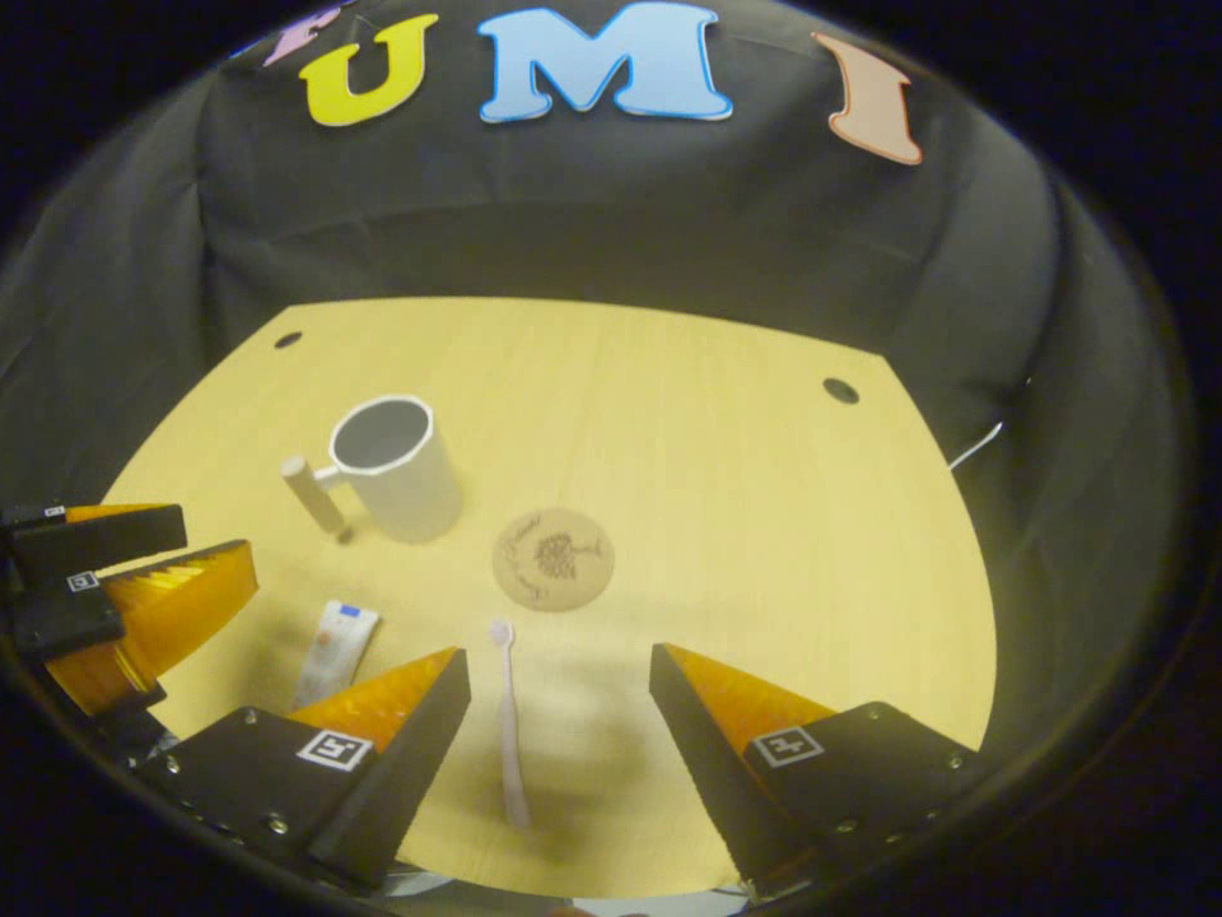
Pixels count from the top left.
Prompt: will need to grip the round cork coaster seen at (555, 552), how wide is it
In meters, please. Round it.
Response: Probably around 0.10 meters.

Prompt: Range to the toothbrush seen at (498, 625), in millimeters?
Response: I'd estimate 276 millimeters.

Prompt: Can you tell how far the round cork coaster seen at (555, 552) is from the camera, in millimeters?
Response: Somewhere near 316 millimeters.

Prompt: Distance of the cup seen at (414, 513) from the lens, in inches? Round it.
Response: Looks like 11 inches.

